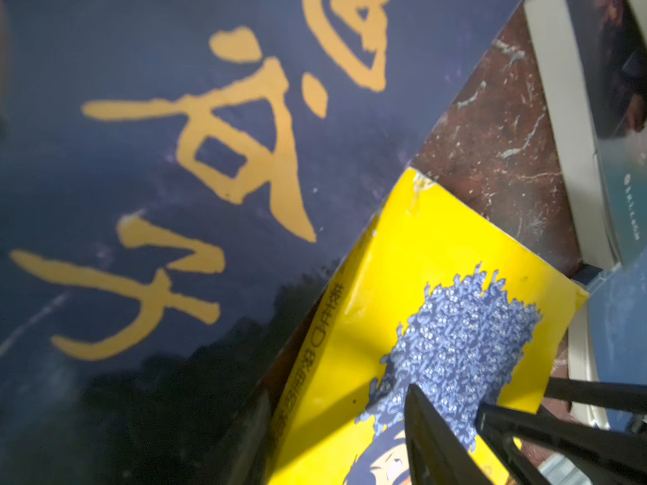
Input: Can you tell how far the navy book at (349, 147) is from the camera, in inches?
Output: Roughly 2.7 in.
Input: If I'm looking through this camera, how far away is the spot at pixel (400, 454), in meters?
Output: About 0.113 m from the camera.
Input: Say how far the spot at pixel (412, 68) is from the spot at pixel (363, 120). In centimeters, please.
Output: The distance is about 1.9 cm.
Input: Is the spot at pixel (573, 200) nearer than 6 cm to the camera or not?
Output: No
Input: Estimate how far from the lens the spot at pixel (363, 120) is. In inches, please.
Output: 2.7 in.
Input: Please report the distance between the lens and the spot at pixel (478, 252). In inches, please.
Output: Its depth is about 3.9 in.
